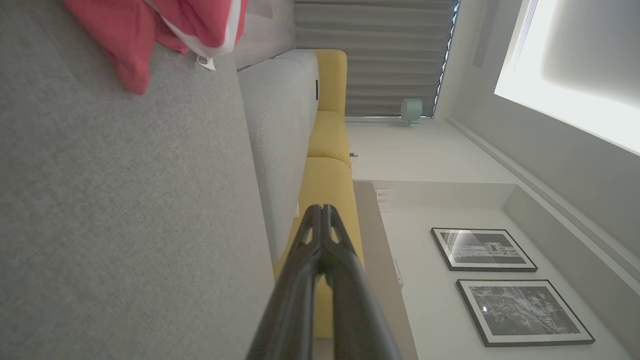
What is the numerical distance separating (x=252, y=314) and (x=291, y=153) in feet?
1.921

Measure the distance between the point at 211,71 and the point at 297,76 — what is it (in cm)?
107.1

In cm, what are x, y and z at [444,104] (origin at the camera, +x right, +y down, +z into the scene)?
(193.9, -134.9, 376.3)

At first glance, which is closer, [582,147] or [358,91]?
[582,147]

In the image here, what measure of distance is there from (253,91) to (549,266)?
2.330 meters

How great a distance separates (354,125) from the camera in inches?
136.71

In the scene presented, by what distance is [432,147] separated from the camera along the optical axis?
2865 mm

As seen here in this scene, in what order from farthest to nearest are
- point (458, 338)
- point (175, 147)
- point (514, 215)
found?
point (514, 215) → point (458, 338) → point (175, 147)

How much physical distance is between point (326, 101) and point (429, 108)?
1.952m

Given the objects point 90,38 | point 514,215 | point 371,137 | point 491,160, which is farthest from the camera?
point 371,137

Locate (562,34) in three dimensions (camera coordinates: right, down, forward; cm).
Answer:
(205.1, -132.5, 192.0)

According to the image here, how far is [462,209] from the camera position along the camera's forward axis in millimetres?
2302

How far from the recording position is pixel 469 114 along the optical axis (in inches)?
131.87

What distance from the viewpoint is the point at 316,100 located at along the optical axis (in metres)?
2.048

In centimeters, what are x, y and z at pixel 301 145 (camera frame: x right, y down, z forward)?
(-8.5, -20.6, 111.9)

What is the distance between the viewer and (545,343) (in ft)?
4.121

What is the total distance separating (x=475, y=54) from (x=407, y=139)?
1.576 m

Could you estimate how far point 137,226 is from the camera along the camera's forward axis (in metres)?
0.156

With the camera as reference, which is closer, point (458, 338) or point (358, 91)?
point (458, 338)

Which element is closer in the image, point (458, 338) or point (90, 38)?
point (90, 38)

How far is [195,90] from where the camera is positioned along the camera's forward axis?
0.717 ft

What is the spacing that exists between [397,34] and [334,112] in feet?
5.179

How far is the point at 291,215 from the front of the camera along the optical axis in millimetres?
964
